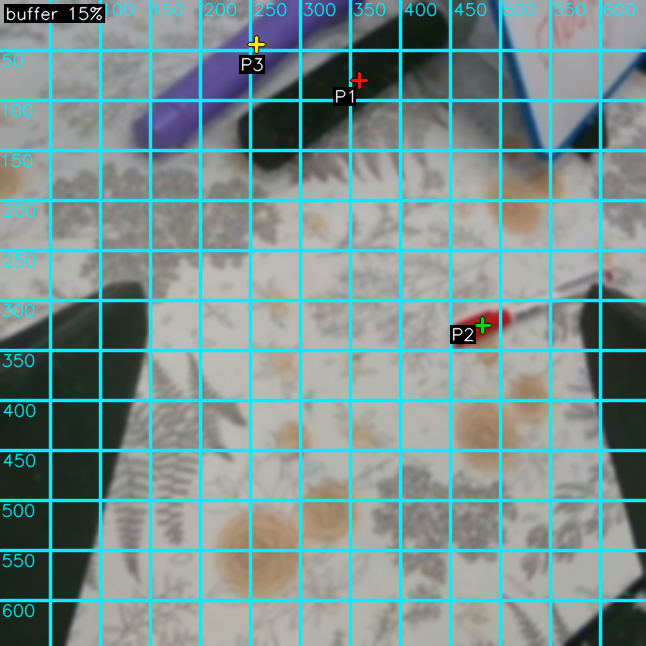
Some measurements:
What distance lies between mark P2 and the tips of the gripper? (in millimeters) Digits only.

322

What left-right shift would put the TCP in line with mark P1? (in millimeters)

left 9

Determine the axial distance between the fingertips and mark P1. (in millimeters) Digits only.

301

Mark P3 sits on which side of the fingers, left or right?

left

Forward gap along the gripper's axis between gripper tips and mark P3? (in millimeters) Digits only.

305

